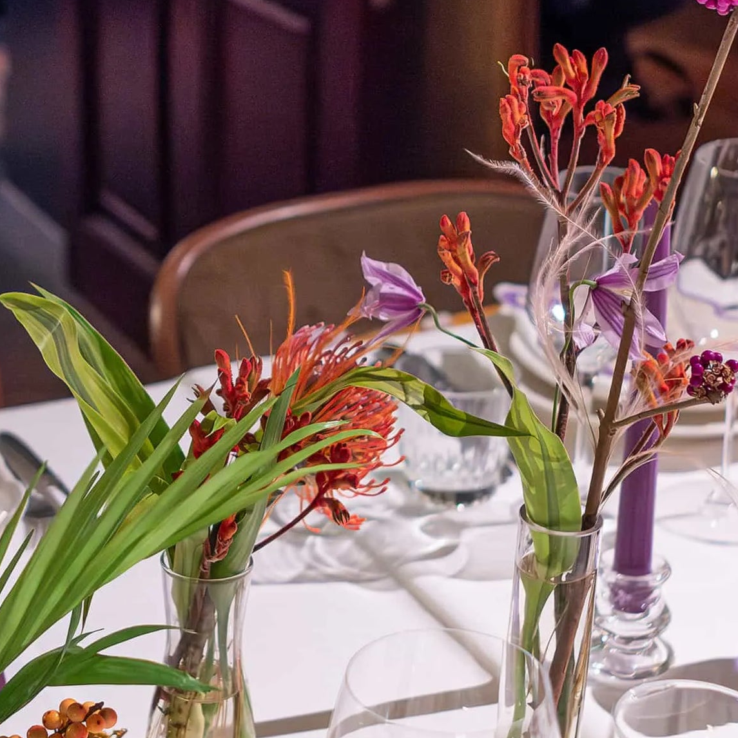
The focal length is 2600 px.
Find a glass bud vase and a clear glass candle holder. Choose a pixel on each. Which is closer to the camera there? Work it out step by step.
Glass bud vase: pixel (207, 718), depth ~ 129.4 cm
Clear glass candle holder: pixel (631, 623), depth ~ 148.4 cm
Comparison: 129.4 < 148.4
Closer to the camera: glass bud vase
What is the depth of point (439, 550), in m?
1.596
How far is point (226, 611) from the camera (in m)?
1.274
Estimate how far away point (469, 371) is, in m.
1.727
